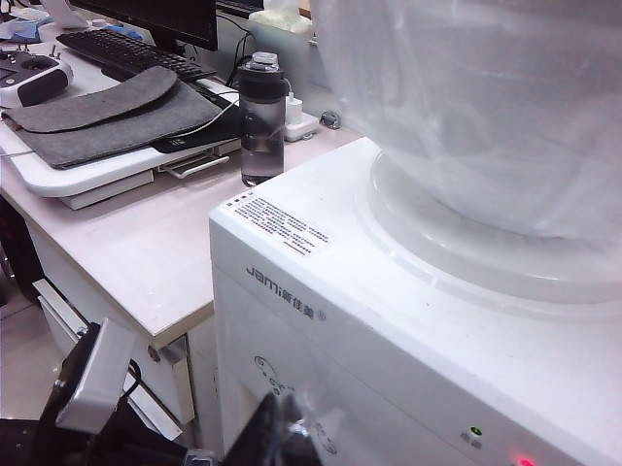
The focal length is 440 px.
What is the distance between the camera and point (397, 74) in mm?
202

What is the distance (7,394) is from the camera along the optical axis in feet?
3.879

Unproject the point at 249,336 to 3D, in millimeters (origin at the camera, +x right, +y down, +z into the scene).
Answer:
(-49, 77, 324)

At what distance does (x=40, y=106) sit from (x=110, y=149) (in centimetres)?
18.5

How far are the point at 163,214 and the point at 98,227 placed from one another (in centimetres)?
8.7

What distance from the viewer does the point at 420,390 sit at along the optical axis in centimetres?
22.2

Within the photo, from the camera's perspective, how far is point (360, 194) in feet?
1.054

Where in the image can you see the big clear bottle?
(486, 116)

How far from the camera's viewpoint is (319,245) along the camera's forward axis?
0.276m

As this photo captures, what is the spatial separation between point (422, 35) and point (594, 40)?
0.202 feet

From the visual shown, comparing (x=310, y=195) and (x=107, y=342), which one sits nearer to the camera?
(x=107, y=342)

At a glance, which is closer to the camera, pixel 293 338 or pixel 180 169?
pixel 293 338

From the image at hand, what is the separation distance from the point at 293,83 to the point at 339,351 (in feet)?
2.794

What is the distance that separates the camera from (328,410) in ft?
0.934

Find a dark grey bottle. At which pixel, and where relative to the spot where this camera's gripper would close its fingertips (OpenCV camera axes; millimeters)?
(260, 120), offset (-74, -203, 567)

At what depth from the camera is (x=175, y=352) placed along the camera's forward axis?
51.2 cm

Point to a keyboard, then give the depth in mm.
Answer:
[127, 53], 974 mm

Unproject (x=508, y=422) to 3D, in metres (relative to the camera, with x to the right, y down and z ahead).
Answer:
(0.084, 0.084, 0.194)

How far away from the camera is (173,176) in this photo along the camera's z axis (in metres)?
0.745

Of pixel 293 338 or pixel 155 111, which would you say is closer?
pixel 293 338
